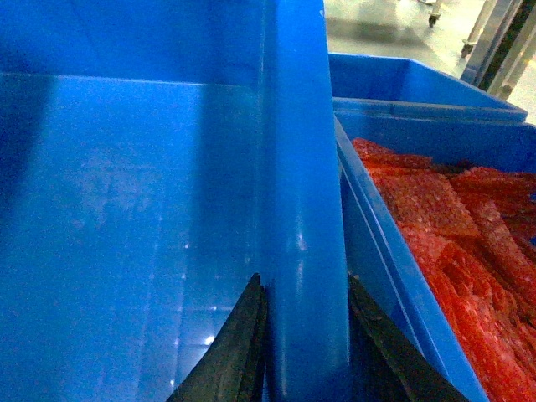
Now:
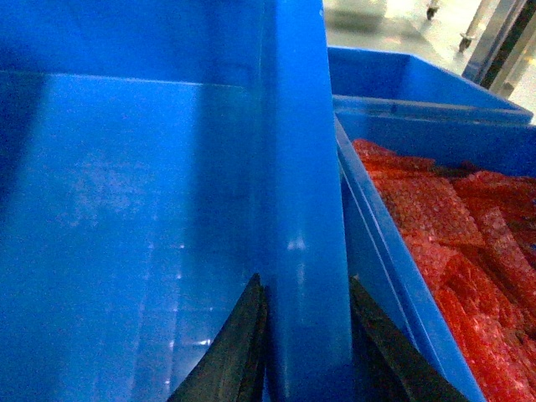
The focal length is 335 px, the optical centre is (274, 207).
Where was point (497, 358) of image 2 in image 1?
[486, 333]
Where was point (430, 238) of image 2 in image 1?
[427, 229]
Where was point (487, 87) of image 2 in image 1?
[485, 89]
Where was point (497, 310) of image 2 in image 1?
[490, 294]
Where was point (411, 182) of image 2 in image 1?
[409, 178]
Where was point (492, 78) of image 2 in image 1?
[490, 80]
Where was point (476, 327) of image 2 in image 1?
[467, 308]
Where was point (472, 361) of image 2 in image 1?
[463, 337]
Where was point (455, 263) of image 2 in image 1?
[450, 252]
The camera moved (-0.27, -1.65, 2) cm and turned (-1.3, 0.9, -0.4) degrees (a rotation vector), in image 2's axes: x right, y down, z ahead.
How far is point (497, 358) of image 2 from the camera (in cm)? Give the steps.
Match in image 1: (486, 333)
Lens distortion: small
Corrected for the turn = (486, 333) rotated by (1.3, -0.9, 0.4) degrees = (476, 325)
Disparity in y = 325 - 358 = -33 px
Pixels from centre = 325 - 207 = 118 px
Depth = (focal length × move down - pixels from centre × move ahead) / disparity = (335 × (-1.65) - 118 × 2) / (-33) = (-552.75 - 236) / (-33) = -788.75 / (-33) = 23.9 cm
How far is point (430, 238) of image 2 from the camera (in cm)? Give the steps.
Match in image 1: (427, 229)
Lens distortion: small
Corrected for the turn = (427, 229) rotated by (1.3, -0.9, 0.4) degrees = (420, 222)
Disparity in y = 222 - 238 = -16 px
Pixels from centre = 222 - 207 = 15 px
Depth = (focal length × move down - pixels from centre × move ahead) / disparity = (335 × (-1.65) - 15 × 2) / (-16) = (-552.75 - 30) / (-16) = -582.75 / (-16) = 36.4 cm
